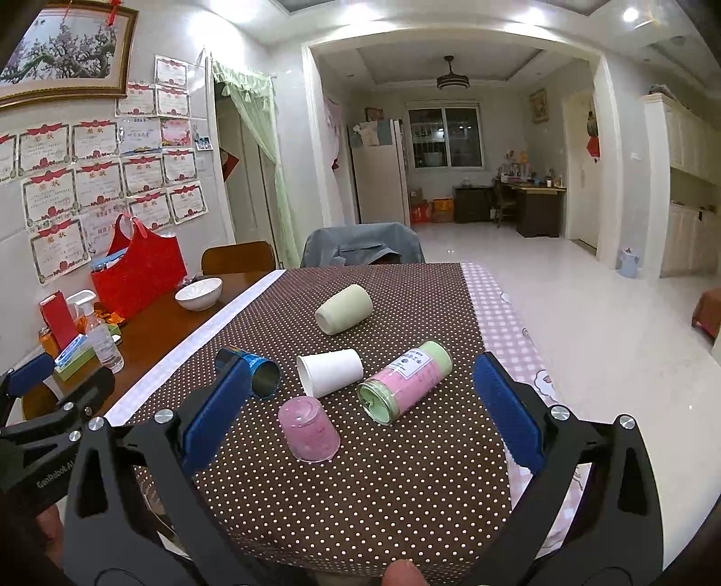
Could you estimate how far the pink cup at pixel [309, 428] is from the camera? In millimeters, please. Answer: 282 millimeters
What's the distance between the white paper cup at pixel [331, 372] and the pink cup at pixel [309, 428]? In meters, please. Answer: 0.104 meters
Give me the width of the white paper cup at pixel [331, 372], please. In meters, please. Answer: 0.059 meters
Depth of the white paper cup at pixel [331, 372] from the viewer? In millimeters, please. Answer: 376 millimeters
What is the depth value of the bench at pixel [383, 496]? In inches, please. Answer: 9.1 inches
